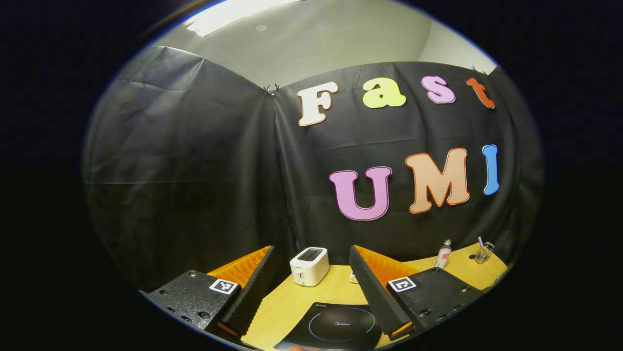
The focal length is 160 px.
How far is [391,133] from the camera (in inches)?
27.19

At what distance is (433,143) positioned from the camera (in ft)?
1.925

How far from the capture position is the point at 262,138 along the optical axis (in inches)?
36.18

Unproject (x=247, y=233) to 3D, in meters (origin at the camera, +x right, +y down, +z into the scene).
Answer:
(-0.302, 0.294, 0.650)

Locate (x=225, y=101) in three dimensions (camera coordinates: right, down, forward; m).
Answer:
(-0.467, -0.475, 0.658)

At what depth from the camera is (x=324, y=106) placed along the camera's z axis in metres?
0.878

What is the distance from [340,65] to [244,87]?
0.774 metres

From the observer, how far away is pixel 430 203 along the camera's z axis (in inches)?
22.98

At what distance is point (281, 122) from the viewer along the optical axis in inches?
40.60

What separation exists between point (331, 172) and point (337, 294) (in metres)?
0.673

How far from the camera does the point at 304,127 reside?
93.3 centimetres

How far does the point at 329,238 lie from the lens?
83.9 centimetres

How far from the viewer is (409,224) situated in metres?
0.639

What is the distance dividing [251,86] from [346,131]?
0.778 m

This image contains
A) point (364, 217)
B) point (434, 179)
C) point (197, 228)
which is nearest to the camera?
point (197, 228)

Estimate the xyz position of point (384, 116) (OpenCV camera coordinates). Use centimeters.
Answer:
(39.4, -37.8, 70.5)

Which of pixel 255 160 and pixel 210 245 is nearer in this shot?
pixel 210 245

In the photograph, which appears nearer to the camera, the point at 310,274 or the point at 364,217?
the point at 310,274

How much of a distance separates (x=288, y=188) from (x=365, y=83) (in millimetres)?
912

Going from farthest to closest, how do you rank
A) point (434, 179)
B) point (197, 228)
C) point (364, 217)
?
point (364, 217) → point (434, 179) → point (197, 228)

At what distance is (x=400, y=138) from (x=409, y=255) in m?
0.702

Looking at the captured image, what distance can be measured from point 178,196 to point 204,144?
0.277 meters

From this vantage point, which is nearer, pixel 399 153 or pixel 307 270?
pixel 307 270
